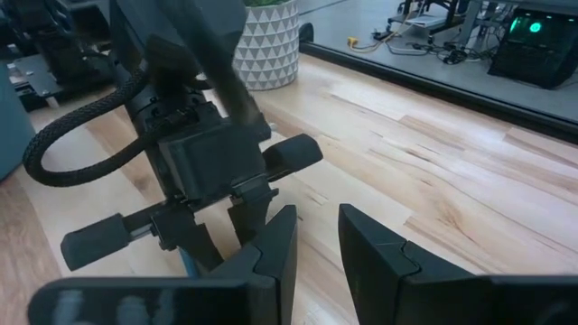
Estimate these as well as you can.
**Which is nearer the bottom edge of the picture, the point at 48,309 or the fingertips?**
the point at 48,309

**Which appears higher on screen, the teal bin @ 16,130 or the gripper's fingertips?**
the teal bin @ 16,130

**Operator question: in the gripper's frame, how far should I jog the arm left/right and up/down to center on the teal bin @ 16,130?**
left: 33.1 cm, down: 2.7 cm

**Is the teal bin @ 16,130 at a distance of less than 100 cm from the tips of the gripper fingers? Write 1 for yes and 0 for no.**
1

